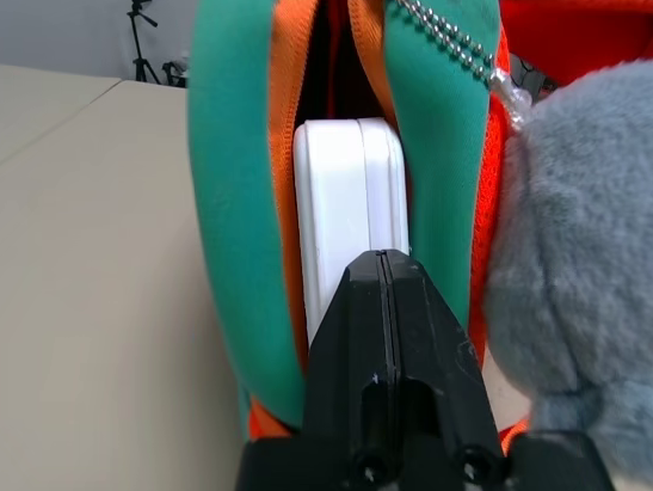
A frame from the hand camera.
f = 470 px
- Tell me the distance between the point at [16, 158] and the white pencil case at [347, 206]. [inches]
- approximately 18 inches
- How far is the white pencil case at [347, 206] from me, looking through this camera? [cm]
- approximately 12 centimeters
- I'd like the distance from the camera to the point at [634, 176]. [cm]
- approximately 10 centimeters
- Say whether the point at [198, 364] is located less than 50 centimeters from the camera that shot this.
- yes
